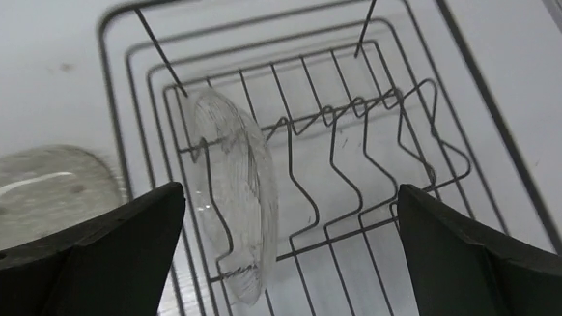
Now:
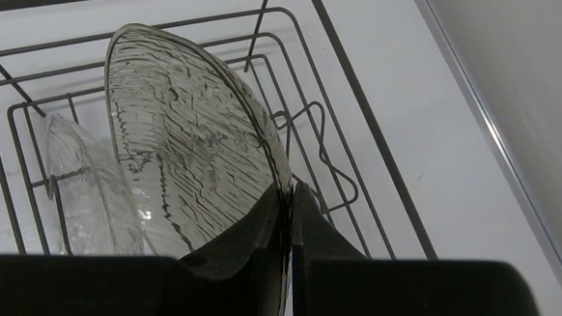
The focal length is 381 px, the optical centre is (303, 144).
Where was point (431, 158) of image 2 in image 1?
[551, 142]
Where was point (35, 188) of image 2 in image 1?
[182, 154]
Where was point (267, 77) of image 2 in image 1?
[377, 61]
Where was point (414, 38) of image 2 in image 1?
[532, 17]
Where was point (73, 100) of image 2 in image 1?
[211, 82]
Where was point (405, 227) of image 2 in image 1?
[521, 210]
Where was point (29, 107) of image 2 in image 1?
[177, 88]
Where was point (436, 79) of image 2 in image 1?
[558, 59]
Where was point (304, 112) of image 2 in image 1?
[414, 92]
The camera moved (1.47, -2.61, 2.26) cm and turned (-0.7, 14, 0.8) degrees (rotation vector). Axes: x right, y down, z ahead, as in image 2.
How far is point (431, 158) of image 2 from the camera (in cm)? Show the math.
In image 1: (551, 142)
Lens distortion: small
Without the rotation = (551, 142) rotated by (0.7, -14, -0.8) degrees = (435, 135)
Disparity in y = 135 - 158 = -23 px
Pixels from centre = 135 - 144 = -9 px
Depth = (focal length · move down - pixels from centre · move ahead) / disparity = (381 · (-2.61) - (-9) · 2.26) / (-23) = (-994.41 - (-20.34)) / (-23) = -974.07 / (-23) = 42.4 cm
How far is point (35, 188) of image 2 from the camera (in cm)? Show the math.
In image 1: (182, 154)
Lens distortion: small
Without the rotation = (182, 154) rotated by (0.7, -14, -0.8) degrees = (69, 153)
Disparity in y = 153 - 188 = -35 px
Pixels from centre = 153 - 144 = 9 px
Depth = (focal length · move down - pixels from centre · move ahead) / disparity = (381 · (-2.61) - 9 · 2.26) / (-35) = (-994.41 - 20.34) / (-35) = -1014.75 / (-35) = 29.0 cm
